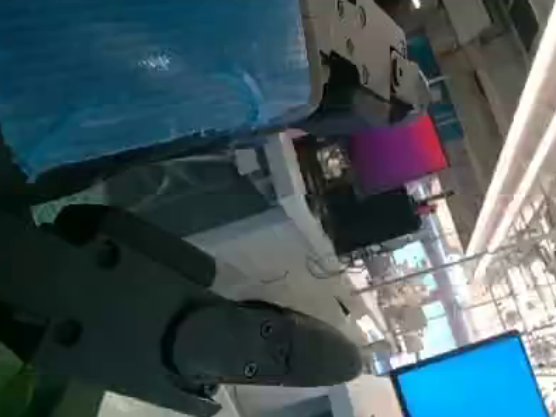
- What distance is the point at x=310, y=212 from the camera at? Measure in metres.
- ~1.80 meters.
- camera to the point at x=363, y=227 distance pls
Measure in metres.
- ~2.16 meters.
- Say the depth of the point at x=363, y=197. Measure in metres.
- ~2.14 meters.
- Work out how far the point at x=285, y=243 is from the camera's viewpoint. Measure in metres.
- ~2.02 meters.
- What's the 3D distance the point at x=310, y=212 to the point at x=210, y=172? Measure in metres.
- ~0.39 meters.
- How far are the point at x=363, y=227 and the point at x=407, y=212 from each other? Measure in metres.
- ~0.18 meters.
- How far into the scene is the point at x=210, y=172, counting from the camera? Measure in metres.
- ~1.95 meters.
